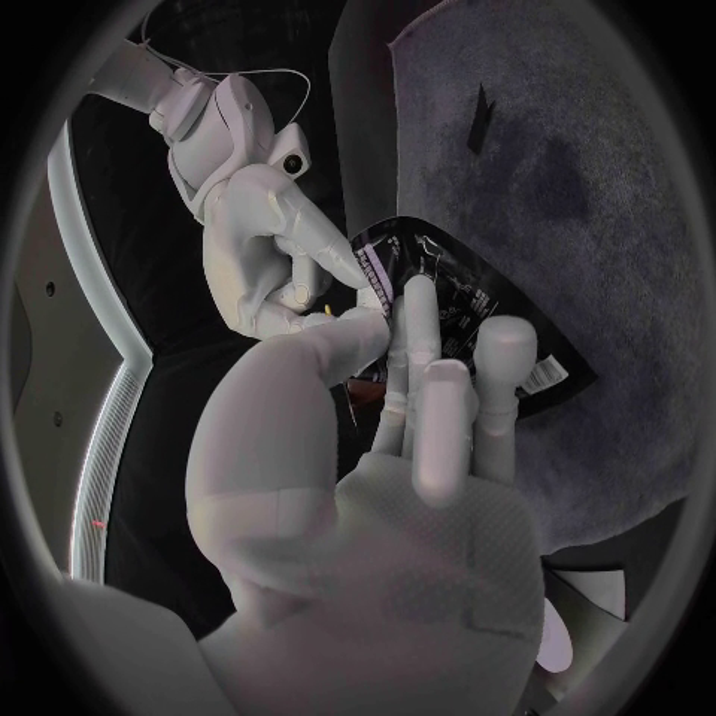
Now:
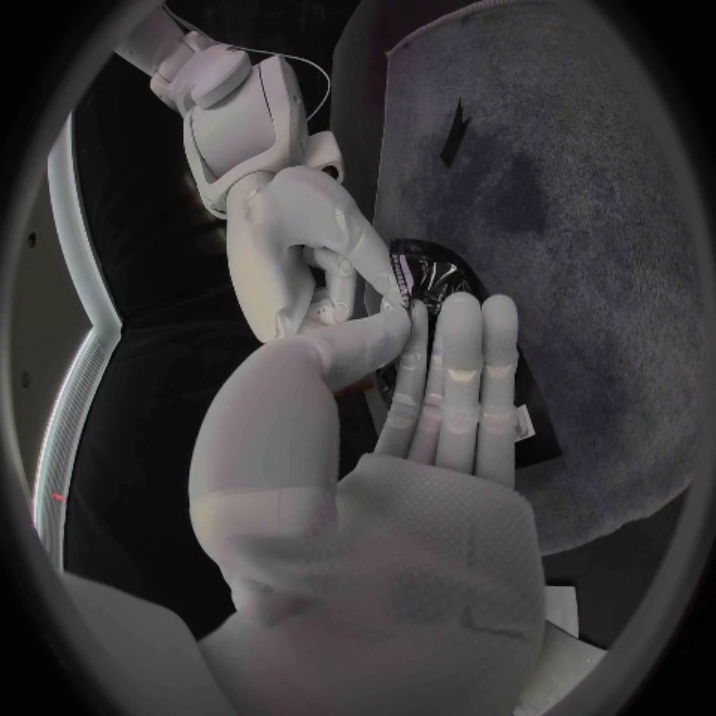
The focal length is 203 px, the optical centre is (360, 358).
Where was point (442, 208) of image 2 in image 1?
[475, 198]
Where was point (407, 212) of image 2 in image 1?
[436, 205]
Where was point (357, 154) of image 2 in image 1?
[369, 151]
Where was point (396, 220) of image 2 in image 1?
[423, 214]
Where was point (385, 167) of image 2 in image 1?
[404, 161]
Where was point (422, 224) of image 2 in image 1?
[454, 216]
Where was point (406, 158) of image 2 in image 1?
[427, 149]
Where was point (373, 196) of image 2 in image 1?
[394, 191]
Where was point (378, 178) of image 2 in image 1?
[397, 173]
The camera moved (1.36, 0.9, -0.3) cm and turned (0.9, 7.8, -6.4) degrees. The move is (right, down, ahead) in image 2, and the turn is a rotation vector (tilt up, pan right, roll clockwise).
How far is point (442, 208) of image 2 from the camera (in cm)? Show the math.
In image 1: (475, 198)
Lens distortion: too large to triangulate
Depth by eye ~ 12.6 cm
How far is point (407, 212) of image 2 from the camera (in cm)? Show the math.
In image 1: (436, 205)
Lens distortion: too large to triangulate
Depth by eye ~ 16.8 cm
